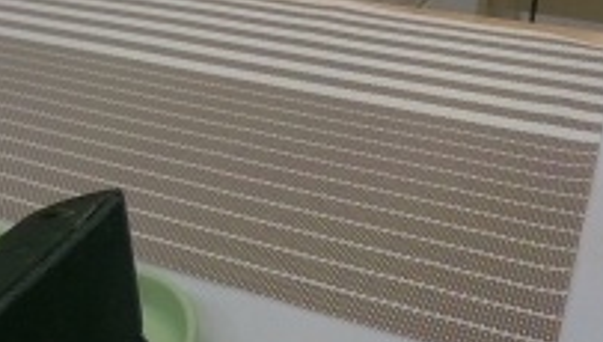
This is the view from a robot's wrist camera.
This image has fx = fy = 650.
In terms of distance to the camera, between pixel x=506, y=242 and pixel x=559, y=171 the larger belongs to pixel x=559, y=171.
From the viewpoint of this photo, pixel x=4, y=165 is 30.7 cm away.
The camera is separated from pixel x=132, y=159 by 30.8 cm.
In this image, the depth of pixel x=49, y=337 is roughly 7.7 cm.
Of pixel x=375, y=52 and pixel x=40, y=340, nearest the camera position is pixel x=40, y=340.
